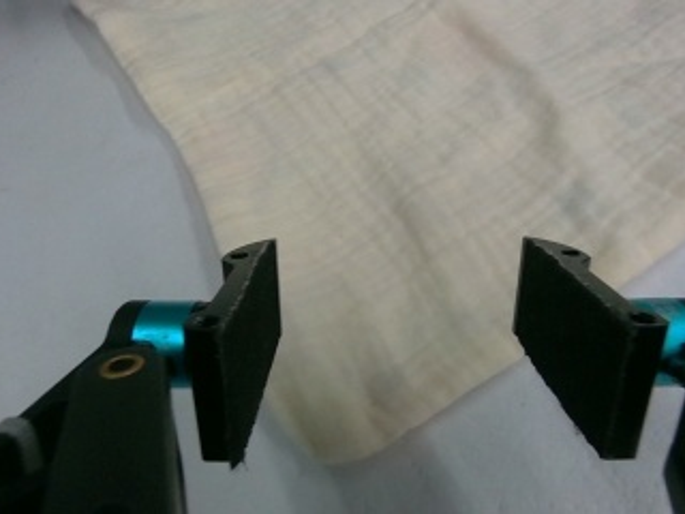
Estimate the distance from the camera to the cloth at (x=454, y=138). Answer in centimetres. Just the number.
17.4
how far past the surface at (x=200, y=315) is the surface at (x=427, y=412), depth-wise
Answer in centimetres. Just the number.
5.6
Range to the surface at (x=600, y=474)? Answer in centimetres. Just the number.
11.6
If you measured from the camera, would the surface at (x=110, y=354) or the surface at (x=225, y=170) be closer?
surface at (x=110, y=354)
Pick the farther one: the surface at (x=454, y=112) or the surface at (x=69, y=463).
surface at (x=454, y=112)
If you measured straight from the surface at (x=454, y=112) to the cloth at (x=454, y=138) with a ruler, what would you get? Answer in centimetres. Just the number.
1.3
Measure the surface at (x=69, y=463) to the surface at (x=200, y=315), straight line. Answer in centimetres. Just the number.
2.7
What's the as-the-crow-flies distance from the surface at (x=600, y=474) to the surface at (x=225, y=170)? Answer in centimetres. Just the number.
15.6
